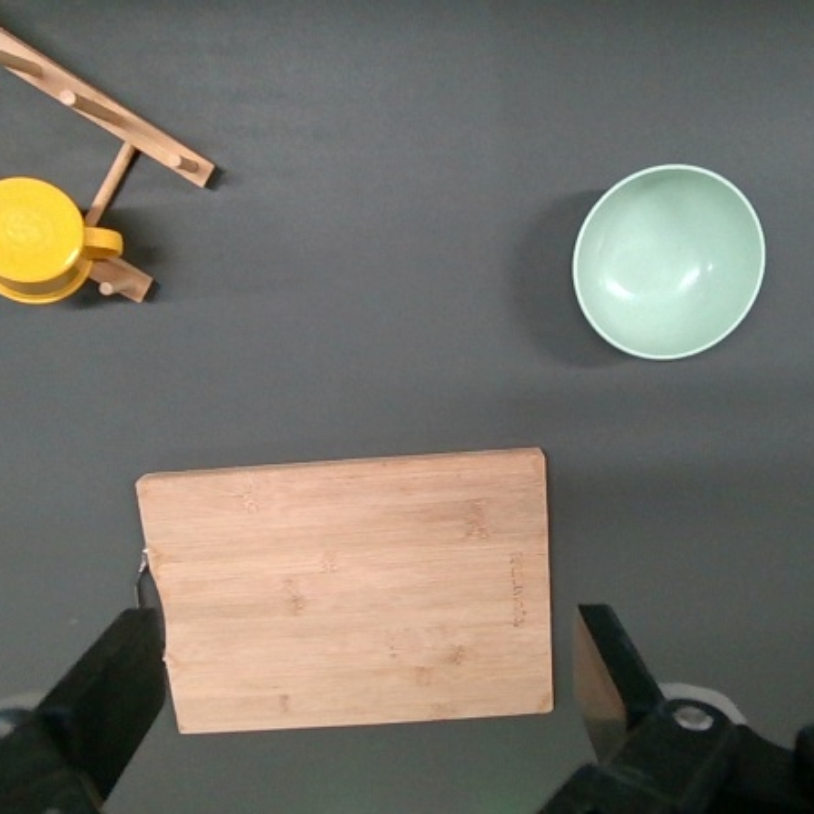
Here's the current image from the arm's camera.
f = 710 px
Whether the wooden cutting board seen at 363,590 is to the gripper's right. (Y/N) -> N
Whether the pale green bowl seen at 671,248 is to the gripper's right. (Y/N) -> Y
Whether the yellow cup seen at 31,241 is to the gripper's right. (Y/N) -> N
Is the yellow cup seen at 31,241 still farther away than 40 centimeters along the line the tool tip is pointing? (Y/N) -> N
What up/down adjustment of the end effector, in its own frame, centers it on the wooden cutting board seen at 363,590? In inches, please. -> down 5.7 inches
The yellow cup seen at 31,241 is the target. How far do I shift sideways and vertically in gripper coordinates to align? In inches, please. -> left 9.0 inches, up 5.0 inches
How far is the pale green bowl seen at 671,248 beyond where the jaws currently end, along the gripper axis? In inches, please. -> 14.8 inches
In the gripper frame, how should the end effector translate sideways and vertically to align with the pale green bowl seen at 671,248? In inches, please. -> right 7.9 inches, up 5.2 inches
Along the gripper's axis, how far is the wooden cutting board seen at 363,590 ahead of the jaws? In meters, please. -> 0.411 meters
